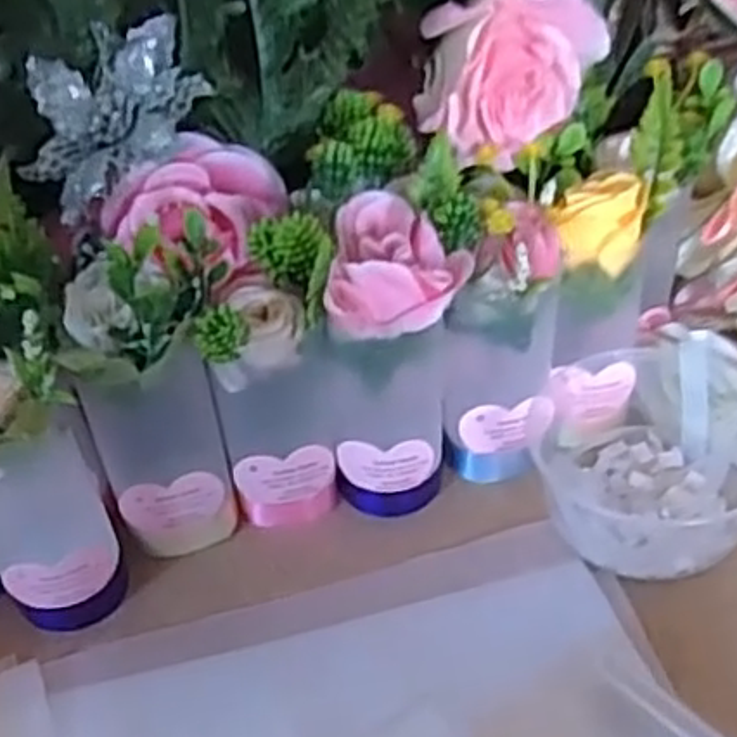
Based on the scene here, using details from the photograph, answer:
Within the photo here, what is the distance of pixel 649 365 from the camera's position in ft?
1.692

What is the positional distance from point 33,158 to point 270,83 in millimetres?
107

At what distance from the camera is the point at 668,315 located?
1.738ft

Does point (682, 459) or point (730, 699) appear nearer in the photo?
point (730, 699)

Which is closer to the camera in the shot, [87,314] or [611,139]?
[87,314]

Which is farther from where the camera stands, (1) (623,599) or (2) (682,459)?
(2) (682,459)

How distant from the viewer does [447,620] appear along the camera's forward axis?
0.439 m

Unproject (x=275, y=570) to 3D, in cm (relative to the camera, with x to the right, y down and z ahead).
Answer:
(-4.3, 9.5, 46.9)

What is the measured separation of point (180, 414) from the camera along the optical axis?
0.437m

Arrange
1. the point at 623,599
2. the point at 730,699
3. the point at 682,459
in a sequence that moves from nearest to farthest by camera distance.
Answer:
the point at 730,699 → the point at 623,599 → the point at 682,459

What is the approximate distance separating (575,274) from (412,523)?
0.137 m

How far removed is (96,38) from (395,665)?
0.967ft

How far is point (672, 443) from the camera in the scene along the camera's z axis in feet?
1.637

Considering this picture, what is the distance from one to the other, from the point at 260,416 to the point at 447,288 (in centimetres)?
11.1

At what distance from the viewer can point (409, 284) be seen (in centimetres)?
40.6

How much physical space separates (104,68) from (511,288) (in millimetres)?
198

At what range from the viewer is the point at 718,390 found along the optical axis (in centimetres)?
48.5

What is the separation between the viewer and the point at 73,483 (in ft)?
1.374

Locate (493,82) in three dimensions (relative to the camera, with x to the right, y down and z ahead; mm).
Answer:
(51, -115, 433)

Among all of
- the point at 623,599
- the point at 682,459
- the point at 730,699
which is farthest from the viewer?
the point at 682,459

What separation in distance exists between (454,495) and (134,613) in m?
0.164

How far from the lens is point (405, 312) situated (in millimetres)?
412

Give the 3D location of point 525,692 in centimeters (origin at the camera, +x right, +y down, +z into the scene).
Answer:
(6.5, 13.5, 41.0)
